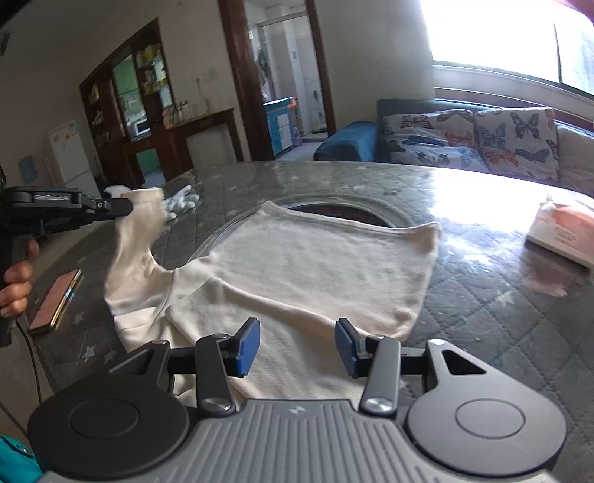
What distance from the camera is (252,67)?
6.842ft

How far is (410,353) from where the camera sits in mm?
86

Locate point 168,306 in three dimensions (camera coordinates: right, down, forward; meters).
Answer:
(-0.140, 0.054, 0.275)

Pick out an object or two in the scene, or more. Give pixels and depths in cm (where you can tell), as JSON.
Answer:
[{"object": "phone", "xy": [56, 297]}, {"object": "cream garment", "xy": [297, 275], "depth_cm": 31.3}, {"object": "sleeve", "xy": [134, 245], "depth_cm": 26.2}]

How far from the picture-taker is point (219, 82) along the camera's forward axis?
2.095 meters

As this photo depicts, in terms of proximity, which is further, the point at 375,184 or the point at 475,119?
the point at 475,119

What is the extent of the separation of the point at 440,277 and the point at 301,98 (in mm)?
4371

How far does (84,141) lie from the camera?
3.099m

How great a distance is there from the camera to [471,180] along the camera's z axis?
0.461m

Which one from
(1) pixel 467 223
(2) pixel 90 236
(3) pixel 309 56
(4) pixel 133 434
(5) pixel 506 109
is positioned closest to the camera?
(4) pixel 133 434

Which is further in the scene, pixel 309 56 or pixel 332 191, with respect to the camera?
pixel 309 56

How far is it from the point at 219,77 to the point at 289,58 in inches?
80.06

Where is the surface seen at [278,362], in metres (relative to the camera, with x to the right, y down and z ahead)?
(-0.015, 0.087, 0.217)

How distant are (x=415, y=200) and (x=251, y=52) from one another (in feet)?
8.062

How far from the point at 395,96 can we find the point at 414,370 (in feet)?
6.717

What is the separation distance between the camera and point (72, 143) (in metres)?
2.701

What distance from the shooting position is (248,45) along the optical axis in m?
1.926

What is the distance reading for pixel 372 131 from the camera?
5.023 ft
